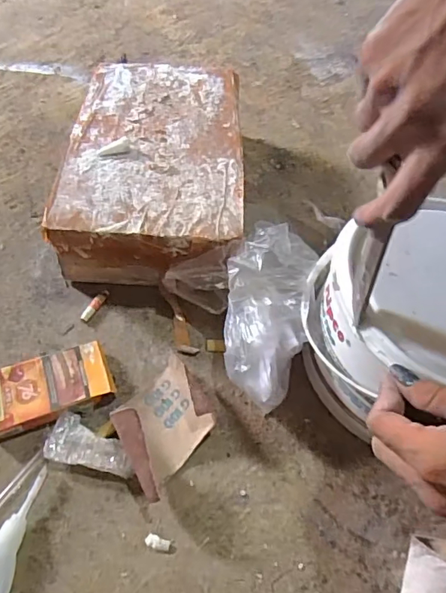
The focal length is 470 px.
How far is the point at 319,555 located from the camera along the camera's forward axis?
1.238 ft

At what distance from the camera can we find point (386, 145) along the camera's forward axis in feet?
0.79

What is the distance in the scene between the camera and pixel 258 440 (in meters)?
0.41

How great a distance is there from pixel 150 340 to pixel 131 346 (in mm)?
18

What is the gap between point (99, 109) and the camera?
1.603 ft

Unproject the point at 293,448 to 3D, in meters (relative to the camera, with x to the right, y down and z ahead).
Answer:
(0.055, 0.120, 0.415)

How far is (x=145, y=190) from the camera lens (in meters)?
0.43

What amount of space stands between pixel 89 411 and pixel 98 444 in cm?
3.4

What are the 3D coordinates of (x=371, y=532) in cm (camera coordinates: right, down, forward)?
(10.7, 17.0, 38.9)

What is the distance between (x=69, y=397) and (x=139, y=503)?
0.10m

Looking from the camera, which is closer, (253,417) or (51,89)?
(253,417)

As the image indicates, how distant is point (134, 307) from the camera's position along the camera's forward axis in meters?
0.47

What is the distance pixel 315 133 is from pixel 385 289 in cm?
36.7

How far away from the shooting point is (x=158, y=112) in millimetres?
492

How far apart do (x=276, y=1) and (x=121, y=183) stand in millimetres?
657

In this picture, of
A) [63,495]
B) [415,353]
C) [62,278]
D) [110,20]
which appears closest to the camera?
[415,353]

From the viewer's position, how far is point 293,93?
69.2 cm

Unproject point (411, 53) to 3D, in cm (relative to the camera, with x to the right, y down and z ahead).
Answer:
(8.6, -11.4, 21.3)

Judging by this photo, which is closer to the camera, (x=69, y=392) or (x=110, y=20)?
(x=69, y=392)

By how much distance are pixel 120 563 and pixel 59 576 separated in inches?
1.67

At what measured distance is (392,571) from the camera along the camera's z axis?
1.241 ft

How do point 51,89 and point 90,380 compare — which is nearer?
point 90,380

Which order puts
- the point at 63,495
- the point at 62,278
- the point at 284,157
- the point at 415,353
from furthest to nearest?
the point at 284,157, the point at 62,278, the point at 63,495, the point at 415,353
